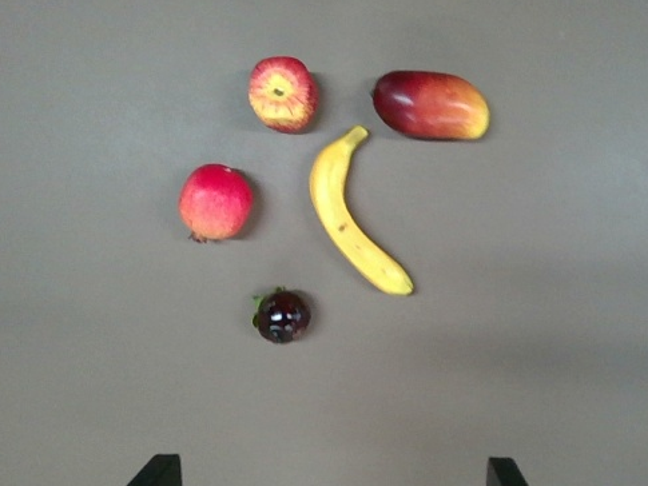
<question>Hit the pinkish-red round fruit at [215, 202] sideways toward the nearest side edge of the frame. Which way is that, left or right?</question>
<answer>Left.</answer>
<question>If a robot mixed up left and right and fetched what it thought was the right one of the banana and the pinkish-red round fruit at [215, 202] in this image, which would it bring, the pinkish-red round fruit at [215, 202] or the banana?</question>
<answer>The pinkish-red round fruit.</answer>
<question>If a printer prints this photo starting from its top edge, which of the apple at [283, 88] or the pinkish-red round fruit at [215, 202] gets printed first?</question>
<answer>The apple.</answer>
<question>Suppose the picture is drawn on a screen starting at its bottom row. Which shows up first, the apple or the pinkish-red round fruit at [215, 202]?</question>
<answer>The pinkish-red round fruit.</answer>
